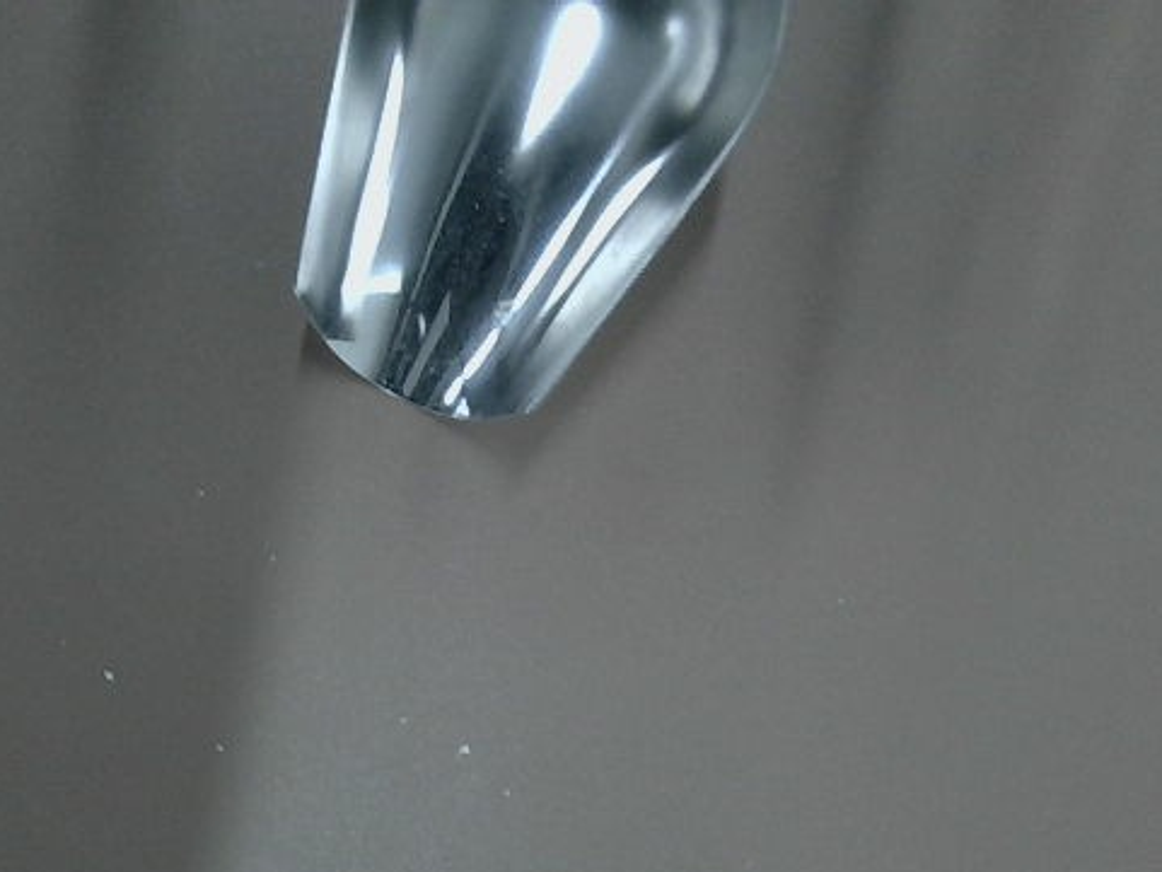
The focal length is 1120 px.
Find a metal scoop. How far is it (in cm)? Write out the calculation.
Pixel: (518, 146)
Edge pixels: (323, 152), (679, 220)
Size in the image = √((679 - 323)² + (220 - 152)²) = 362 px
Physical size ≈ 8.8 cm
Depth = focal length × physical size / size in the image = 1120 × 8.8 / 362 = 27.2 cm
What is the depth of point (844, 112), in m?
0.293
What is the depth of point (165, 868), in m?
0.324
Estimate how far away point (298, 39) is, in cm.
29.4
